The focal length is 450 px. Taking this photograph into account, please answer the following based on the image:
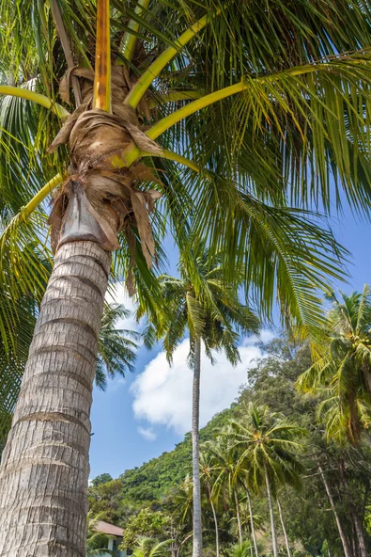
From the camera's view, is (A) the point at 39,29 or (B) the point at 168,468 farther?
(B) the point at 168,468

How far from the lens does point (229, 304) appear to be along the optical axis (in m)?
5.91

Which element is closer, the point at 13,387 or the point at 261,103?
the point at 261,103

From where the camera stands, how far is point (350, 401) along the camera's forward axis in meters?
19.5

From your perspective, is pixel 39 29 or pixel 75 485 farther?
pixel 39 29

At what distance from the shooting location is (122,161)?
8.55 feet

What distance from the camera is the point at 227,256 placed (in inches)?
184

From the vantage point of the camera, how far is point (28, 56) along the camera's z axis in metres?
4.01

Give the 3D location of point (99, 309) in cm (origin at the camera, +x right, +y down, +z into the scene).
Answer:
(-42, 15, 219)

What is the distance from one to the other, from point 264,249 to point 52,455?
10.9ft

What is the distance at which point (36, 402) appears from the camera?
5.65 ft

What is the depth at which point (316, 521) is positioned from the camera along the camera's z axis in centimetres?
3321

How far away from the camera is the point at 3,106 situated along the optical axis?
461 centimetres

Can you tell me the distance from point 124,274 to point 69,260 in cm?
332

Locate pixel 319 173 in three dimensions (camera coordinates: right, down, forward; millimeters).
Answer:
(1138, -887, 3808)

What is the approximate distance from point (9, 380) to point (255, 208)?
356 cm

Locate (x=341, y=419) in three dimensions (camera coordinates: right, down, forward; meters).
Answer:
(6.73, 6.06, 19.43)

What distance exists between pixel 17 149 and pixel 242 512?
4634 centimetres

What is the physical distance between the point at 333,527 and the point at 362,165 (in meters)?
36.6

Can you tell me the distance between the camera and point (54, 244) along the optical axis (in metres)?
2.72

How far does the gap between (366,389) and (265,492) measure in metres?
16.0

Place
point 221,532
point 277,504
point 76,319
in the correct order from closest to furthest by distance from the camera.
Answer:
1. point 76,319
2. point 277,504
3. point 221,532

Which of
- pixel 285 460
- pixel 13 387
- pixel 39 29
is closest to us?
pixel 39 29
